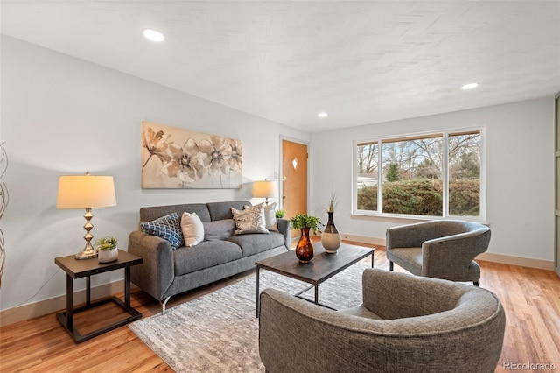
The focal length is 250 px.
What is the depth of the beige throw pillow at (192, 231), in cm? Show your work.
Opposite edges: (185, 211), (193, 246)
Actual size ≈ 38.5 cm
Size in the image = √((193 - 185)² + (246 - 211)²) = 36 px
Depth = focal length · actual size / size in the image = 250 · 38.5 / 36 = 267.4 cm
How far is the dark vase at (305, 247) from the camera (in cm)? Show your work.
Opposite edges: (303, 227), (305, 263)
Actual size ≈ 31.1 cm
Size in the image = √((305 - 303)² + (263 - 227)²) = 36 px
Depth = focal length · actual size / size in the image = 250 · 31.1 / 36 = 216.0 cm
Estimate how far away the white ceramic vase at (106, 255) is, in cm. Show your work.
Opposite edges: (97, 257), (118, 254)
Actual size ≈ 17.3 cm
Size in the image = √((118 - 97)² + (257 - 254)²) = 21 px
Depth = focal length · actual size / size in the image = 250 · 17.3 / 21 = 206.0 cm
